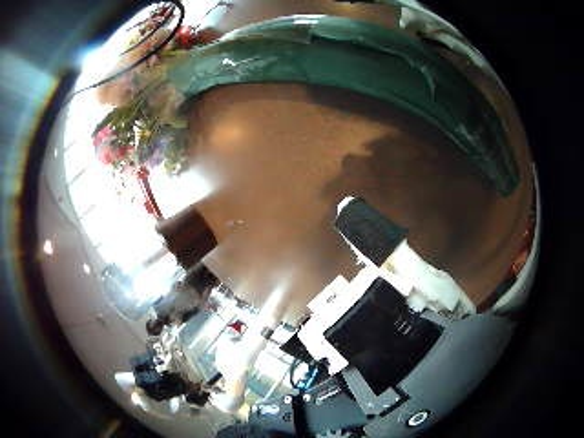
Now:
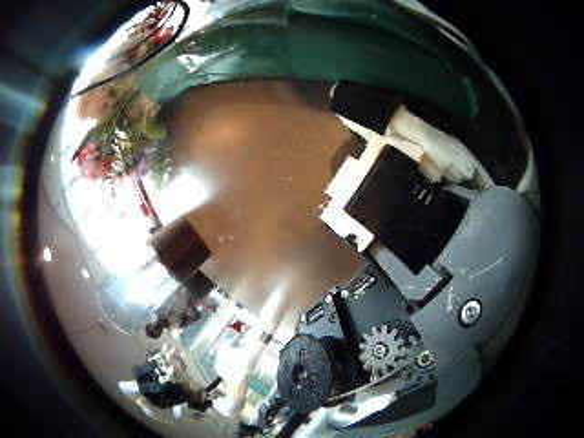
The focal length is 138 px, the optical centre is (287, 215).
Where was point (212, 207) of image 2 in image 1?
[223, 195]
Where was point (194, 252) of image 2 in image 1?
[201, 239]
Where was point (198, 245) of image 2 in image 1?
[205, 233]
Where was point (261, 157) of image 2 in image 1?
[276, 150]
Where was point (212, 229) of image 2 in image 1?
[221, 217]
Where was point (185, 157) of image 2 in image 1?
[201, 148]
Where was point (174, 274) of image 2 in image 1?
[180, 262]
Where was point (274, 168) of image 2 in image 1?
[287, 160]
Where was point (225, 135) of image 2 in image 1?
[243, 129]
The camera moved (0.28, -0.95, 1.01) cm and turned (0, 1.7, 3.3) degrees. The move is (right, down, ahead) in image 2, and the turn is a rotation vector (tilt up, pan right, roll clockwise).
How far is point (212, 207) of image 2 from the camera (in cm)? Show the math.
Same point in image 1: (223, 195)
Lens distortion: small
Corrected for the turn = (223, 195) rotated by (0, -1.7, -3.3) degrees = (217, 199)
Parallax in y = 199 − 207 = -8 px, too small to triangulate
Depth ≈ 15.2 cm
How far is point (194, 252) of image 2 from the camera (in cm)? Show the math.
Same point in image 1: (201, 239)
Lens distortion: too large to triangulate
Depth ≈ 22.8 cm
